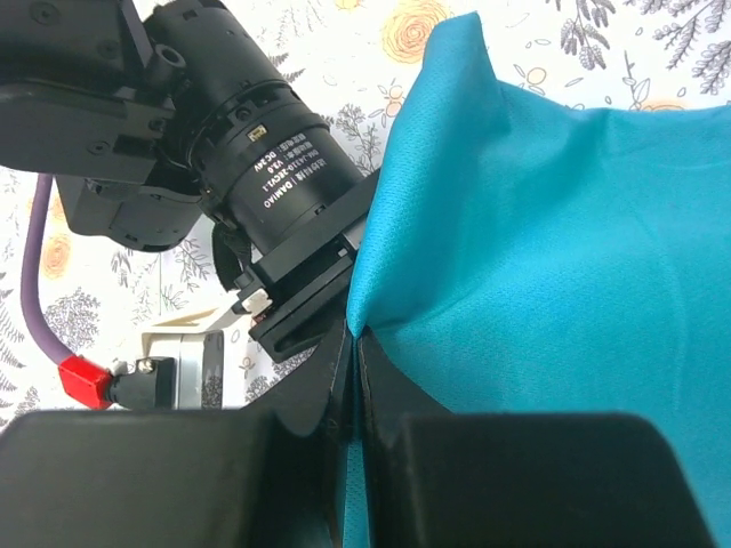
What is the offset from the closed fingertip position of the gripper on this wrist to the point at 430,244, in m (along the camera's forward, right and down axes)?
(0.005, 0.027, -0.029)

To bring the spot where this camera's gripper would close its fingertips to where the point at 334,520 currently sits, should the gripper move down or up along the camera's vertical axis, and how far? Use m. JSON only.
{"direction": "down", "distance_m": 0.019}

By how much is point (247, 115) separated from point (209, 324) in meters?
0.084

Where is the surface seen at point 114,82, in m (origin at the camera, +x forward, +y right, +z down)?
(0.141, -0.077, -0.062)

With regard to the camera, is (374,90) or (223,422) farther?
(374,90)

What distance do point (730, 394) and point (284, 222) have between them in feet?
0.548

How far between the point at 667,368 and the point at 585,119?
0.350 feet

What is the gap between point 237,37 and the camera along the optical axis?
183mm

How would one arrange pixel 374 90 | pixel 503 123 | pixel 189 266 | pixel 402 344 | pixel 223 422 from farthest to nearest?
pixel 189 266, pixel 374 90, pixel 503 123, pixel 402 344, pixel 223 422

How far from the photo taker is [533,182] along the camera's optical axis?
17.0 cm

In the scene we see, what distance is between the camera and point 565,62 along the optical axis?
22.4 centimetres

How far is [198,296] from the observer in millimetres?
292

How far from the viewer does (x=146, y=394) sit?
163mm

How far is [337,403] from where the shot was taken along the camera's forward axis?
0.272 ft

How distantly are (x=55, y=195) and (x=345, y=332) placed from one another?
347mm

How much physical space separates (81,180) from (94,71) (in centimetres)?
7.5

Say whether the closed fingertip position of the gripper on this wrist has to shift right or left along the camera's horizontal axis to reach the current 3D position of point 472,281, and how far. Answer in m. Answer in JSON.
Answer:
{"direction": "right", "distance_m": 0.044}

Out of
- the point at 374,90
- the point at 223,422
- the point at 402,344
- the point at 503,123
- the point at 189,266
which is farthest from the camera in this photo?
the point at 189,266

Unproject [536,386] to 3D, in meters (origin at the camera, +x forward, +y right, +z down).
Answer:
(0.156, 0.063, 0.038)

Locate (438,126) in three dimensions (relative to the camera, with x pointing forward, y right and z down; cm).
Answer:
(14.7, 2.7, -5.0)

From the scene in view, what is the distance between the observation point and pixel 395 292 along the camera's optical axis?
14.5cm

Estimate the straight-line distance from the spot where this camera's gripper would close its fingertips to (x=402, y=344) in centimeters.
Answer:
1.8

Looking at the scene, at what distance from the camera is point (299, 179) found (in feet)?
0.565

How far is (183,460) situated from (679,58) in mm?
264

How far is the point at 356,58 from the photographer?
10.70 inches

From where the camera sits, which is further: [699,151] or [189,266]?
[189,266]

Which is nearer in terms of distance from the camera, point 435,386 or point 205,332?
point 435,386
